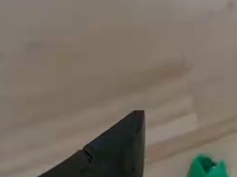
how far away is the spot at (189, 70) from the camera in this shot
Measure in centimeters. Number only.
14.8

Could you check if the spot at (153, 74) is closer to the camera than 20 cm?
Yes

Distance between the spot at (153, 74) and the spot at (159, 66) please
Measure in centimeters. Number only.
0.5

How far is the spot at (135, 139) away from the spot at (57, 12), in centimeters? Number only.
7.3

Quick one: depth of the spot at (176, 117), in centimeters? Number only.
15.6

Along the viewing direction, how far away is the spot at (8, 71), in centimeters? Number only.
14.1

What is the distance between the camera and the spot at (135, 139), in centimeters? Number only.
8.6

